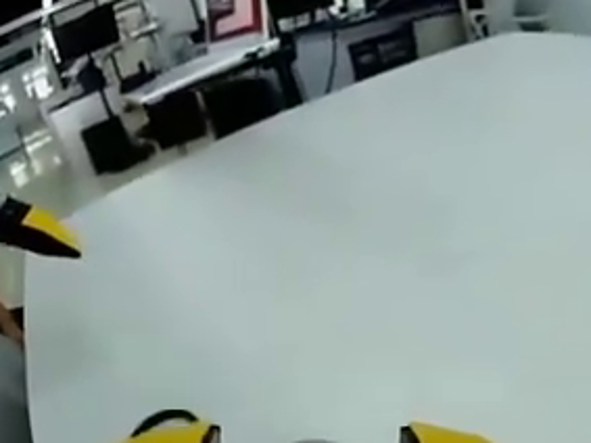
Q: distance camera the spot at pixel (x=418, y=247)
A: ~29.3 cm.
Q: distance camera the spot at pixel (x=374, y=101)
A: ~65.0 cm.
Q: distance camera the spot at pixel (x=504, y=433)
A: ~15.6 cm.
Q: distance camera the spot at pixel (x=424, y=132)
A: ~48.0 cm.
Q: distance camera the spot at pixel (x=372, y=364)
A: ~21.4 cm.
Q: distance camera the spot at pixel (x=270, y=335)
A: ~25.6 cm.
